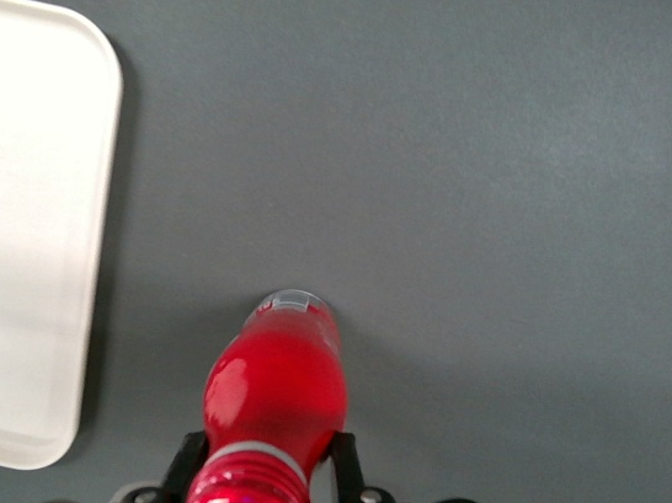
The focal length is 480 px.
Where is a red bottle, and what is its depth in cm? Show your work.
Pixel: (276, 400)
Opposite edges: (205, 430), (322, 455)
Span in the image = √((322 − 205)² + (455 − 430)²) = 120 px
Real span ≈ 3.7 cm
Depth = focal length × real span ÷ span in the image = 480 × 3.7 ÷ 120 = 14.8 cm
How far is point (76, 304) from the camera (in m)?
0.286
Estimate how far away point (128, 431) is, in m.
0.304
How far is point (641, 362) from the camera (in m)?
0.289
